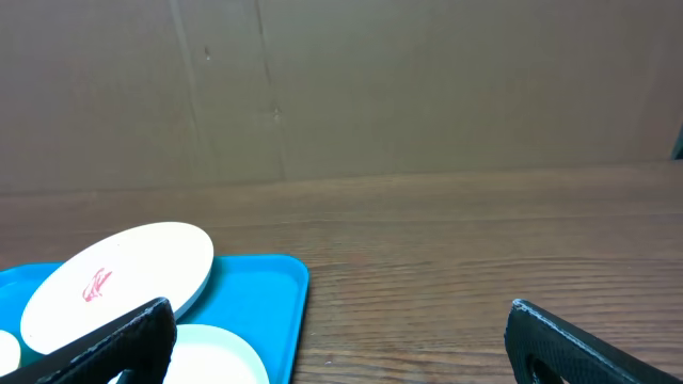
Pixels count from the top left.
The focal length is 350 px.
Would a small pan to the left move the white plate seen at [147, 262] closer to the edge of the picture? No.
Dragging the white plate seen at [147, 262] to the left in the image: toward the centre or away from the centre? Away from the centre.
